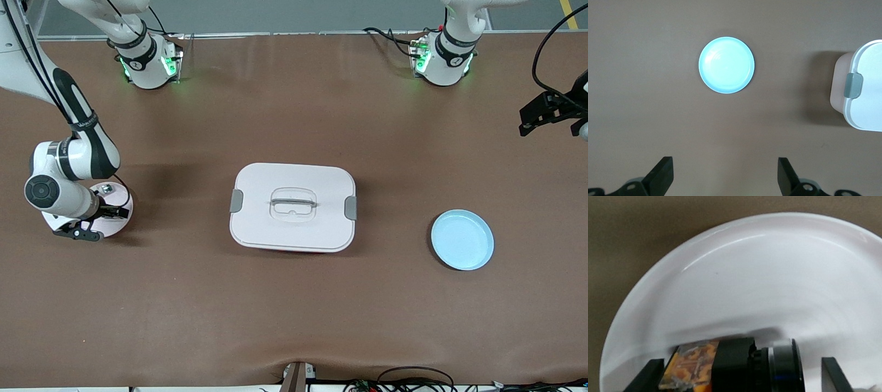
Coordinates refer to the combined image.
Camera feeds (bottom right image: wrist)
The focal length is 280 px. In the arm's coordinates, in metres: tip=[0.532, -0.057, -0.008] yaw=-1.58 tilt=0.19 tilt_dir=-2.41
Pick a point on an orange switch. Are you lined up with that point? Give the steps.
Orange switch: pixel (735, 380)
Spot straight below the gripper: (742, 363)
Gap right in the picture ≈ -0.006 m
Gap up in the picture ≈ 0.018 m (measured in the arm's xy plane; from this camera angle, the point appears below the landing spot)
Picture right, in the arm's axes = (cos(yaw), sin(yaw)) = (cos(-1.58), sin(-1.58)) = (-0.009, -1.000)
Picture up, in the arm's axes = (-sin(yaw), cos(yaw)) = (1.000, -0.009)
Move = gap right * picture right + gap up * picture up = -0.006 * (-0.009, -1.000) + 0.018 * (1.000, -0.009) = (0.018, 0.006) m
Target = tip + move = (0.532, -0.057) + (0.018, 0.006) = (0.550, -0.051) m
Length of the move = sqrt(0.018^2 + 0.006^2) = 0.019 m
Lined up (within 0.02 m)? 0.019 < 0.02, so yes
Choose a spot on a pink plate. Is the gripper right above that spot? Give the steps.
Pink plate: pixel (781, 276)
Spot straight below the gripper: (742, 363)
Gap right in the picture ≈ 0.023 m
Gap up in the picture ≈ 0.054 m
Picture right, in the arm's axes = (cos(yaw), sin(yaw)) = (cos(-1.58), sin(-1.58)) = (-0.009, -1.000)
Picture up, in the arm's axes = (-sin(yaw), cos(yaw)) = (1.000, -0.009)
Move = gap right * picture right + gap up * picture up = 0.023 * (-0.009, -1.000) + 0.054 * (1.000, -0.009) = (0.054, -0.023) m
Target = tip + move = (0.532, -0.057) + (0.054, -0.023) = (0.586, -0.080) m
Length of the move = sqrt(0.054^2 + (-0.023)^2) = 0.059 m
Lined up (within 0.02 m)? 0.059 >= 0.02, so no
